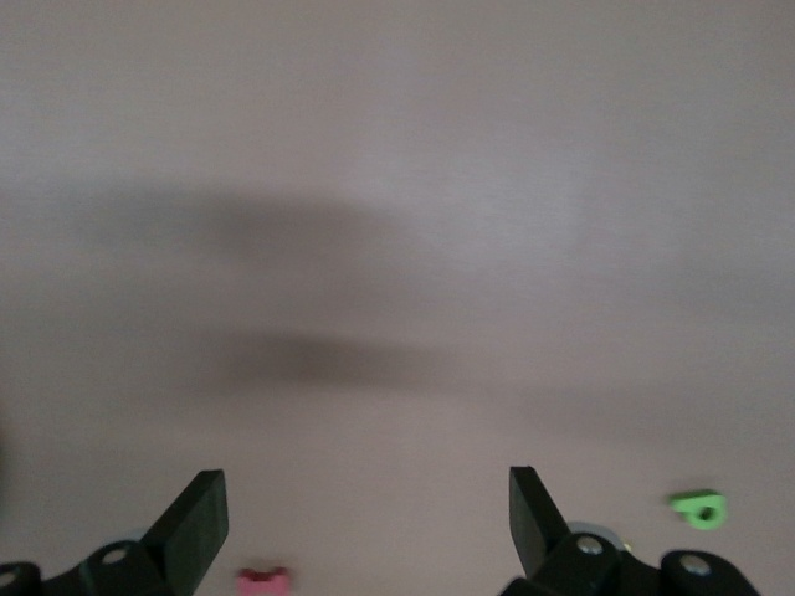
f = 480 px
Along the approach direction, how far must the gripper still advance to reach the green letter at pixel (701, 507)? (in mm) approx. 138 mm
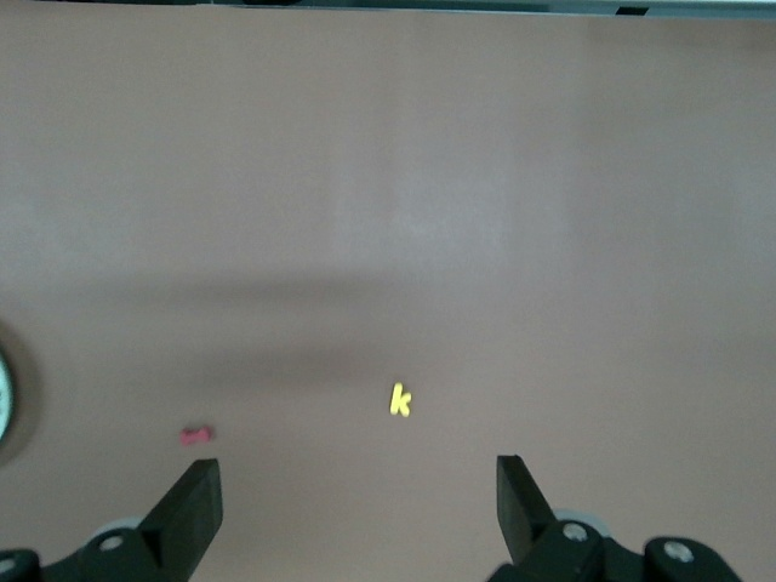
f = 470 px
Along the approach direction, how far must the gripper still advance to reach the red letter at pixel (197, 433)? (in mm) approx. 341 mm
